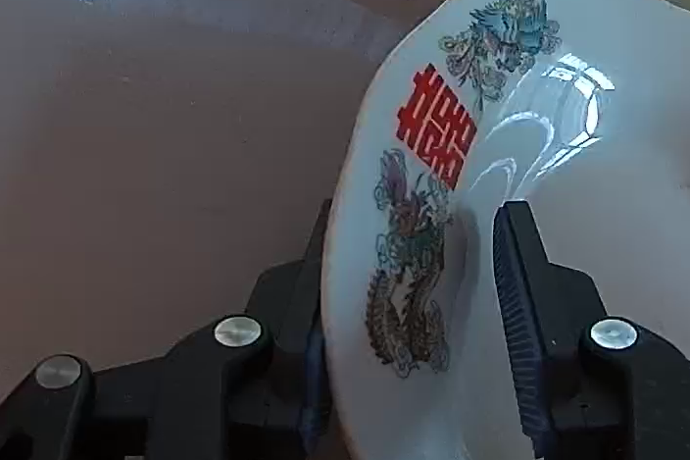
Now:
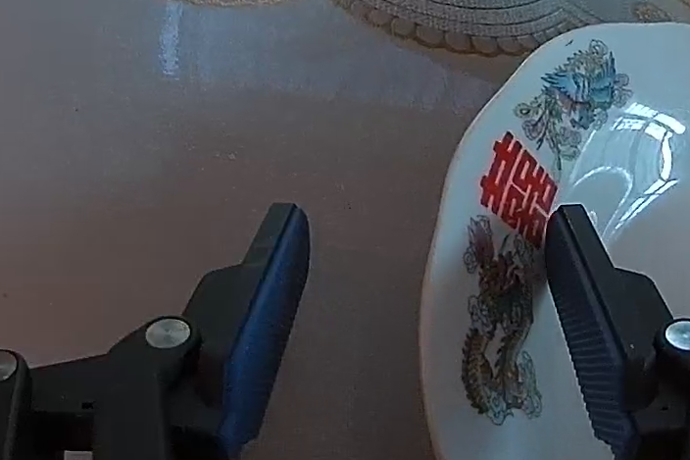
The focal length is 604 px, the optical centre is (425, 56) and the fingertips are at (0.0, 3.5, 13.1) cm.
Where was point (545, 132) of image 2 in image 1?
[469, 70]
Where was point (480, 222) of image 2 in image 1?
[393, 156]
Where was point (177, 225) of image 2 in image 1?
[72, 154]
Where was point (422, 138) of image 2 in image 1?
[333, 74]
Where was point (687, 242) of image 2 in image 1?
[608, 202]
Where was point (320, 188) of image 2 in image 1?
[222, 119]
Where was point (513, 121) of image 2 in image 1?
[436, 53]
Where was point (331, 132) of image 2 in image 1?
[237, 61]
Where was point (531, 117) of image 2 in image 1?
[456, 51]
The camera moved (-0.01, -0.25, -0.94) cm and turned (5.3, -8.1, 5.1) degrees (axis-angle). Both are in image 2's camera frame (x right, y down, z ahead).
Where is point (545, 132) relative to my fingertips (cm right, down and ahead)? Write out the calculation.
Match in image 1: (469, 70)
Lens distortion: too large to triangulate
Estimated depth ≈ 13.7 cm
Right of the camera = (x - centre x) * depth / focal length = (545 - 425) * 13.7 / 604 = 2.7 cm
Down from the camera = (y - centre y) * depth / focal length = (132 - 56) * 13.7 / 604 = 1.7 cm
From the fingertips = (right, down, depth) - fingertips = (2.7, 1.7, 13.7) - (0.0, 3.5, 13.1) = (2.7, -1.8, 0.6) cm
Between the fingers? maybe
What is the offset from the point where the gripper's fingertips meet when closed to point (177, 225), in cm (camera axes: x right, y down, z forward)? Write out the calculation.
Match in image 1: (72, 154)
Lens distortion: too large to triangulate
Estimated depth ≈ 13.2 cm
Right of the camera ≈ -5.9 cm
Down from the camera ≈ 4.0 cm
From the fingertips = (right, down, depth) - fingertips = (-5.9, 4.0, 13.2) - (0.0, 3.5, 13.1) = (-5.9, 0.5, 0.1) cm
Between the fingers? no
